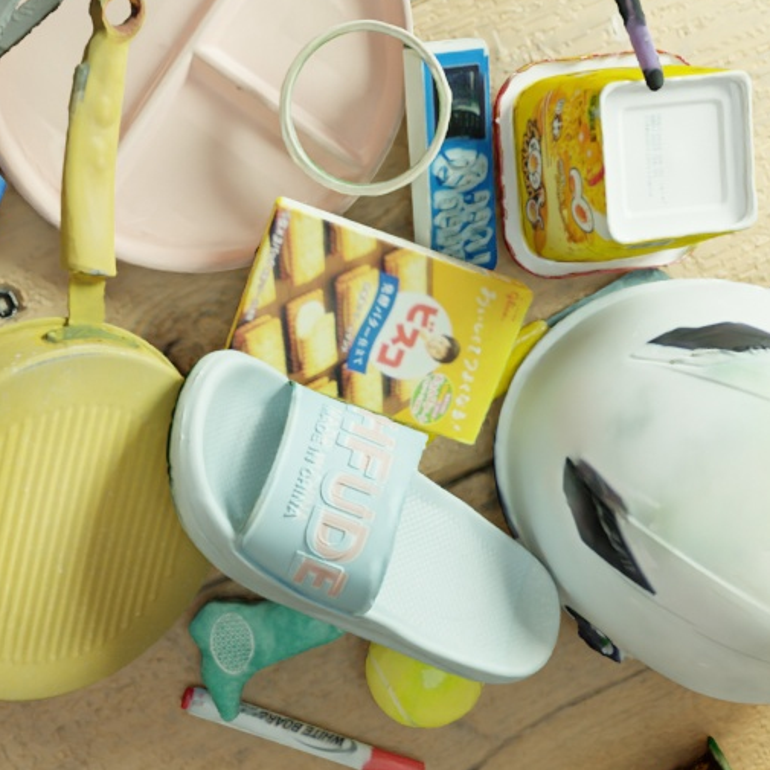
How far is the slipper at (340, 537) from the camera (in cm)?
69.4
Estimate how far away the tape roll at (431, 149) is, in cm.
70.3
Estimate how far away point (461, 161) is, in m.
0.724
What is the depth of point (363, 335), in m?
0.705
